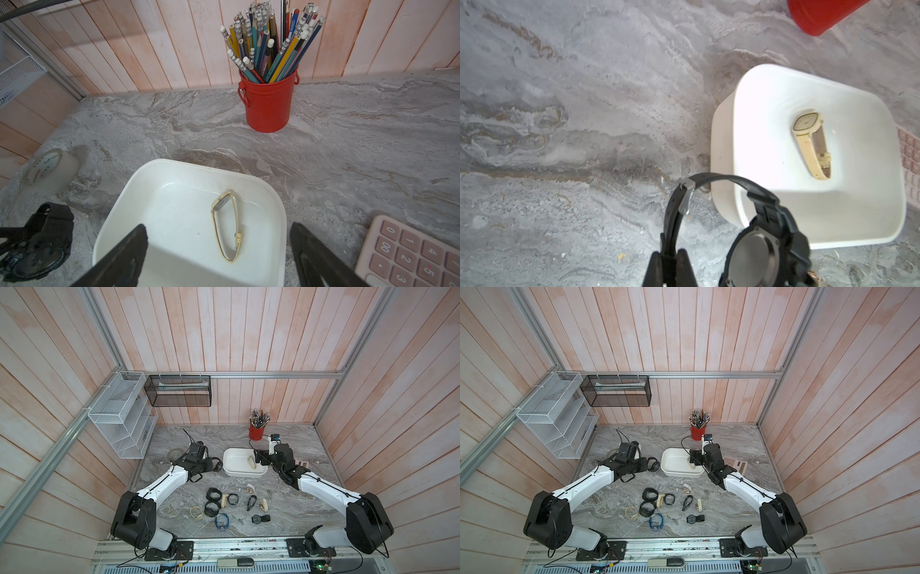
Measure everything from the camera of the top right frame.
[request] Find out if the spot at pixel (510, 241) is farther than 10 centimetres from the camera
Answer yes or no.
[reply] Yes
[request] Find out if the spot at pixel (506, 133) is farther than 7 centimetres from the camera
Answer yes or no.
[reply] Yes
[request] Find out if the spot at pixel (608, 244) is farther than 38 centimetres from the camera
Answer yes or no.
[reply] No
